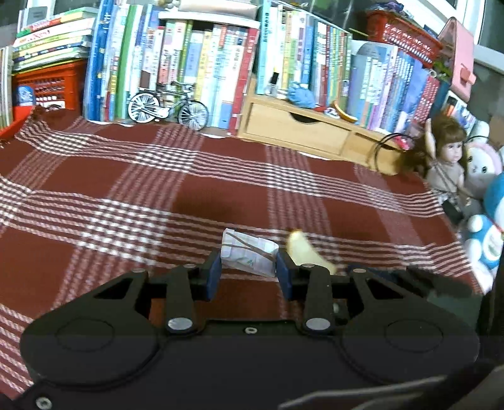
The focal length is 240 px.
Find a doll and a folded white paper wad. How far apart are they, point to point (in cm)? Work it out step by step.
Doll: pixel (447, 151), depth ≈ 40.2 cm
Folded white paper wad: pixel (249, 254), depth ≈ 14.6 cm
Difference across the image ≈ 49.1 cm
Depth difference = 40.2 − 14.6 = 25.6 cm
Distance = √(difference across the image² + depth difference²) = √(49.1² + 25.6²) = 55.4 cm
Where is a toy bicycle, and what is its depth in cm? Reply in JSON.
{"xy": [168, 107], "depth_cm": 45.1}
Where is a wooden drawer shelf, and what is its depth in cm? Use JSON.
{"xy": [302, 125], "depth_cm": 48.6}
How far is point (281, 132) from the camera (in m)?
0.49
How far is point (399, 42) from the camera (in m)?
0.40
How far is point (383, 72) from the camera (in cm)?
41.9
